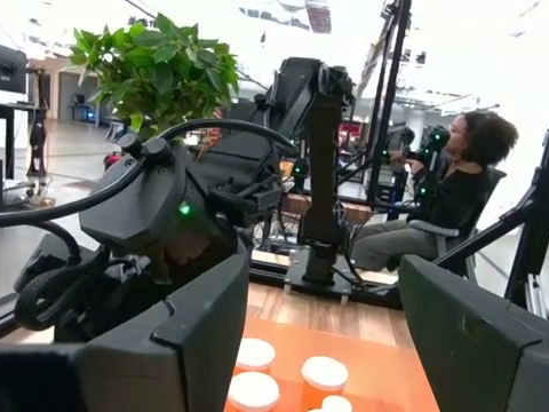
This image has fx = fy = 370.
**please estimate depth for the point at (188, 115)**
About 56.8 cm from the camera.

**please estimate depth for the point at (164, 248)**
About 23.9 cm from the camera.

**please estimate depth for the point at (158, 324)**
About 6.6 cm from the camera.

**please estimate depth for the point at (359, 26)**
About 441.5 cm from the camera.

